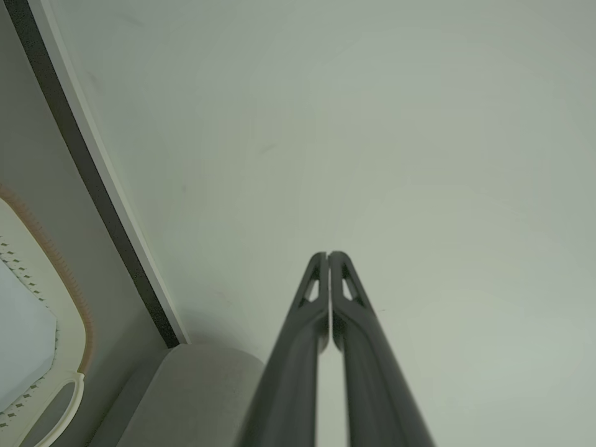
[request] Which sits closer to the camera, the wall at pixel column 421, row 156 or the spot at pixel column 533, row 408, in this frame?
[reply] The wall at pixel column 421, row 156.
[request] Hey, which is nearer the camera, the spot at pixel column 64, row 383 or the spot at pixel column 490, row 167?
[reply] The spot at pixel column 64, row 383.
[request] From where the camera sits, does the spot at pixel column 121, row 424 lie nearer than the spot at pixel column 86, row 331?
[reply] No.
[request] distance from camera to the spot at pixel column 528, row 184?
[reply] Approx. 20.7 inches.
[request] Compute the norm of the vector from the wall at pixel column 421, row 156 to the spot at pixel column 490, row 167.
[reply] Approx. 5.1 inches.
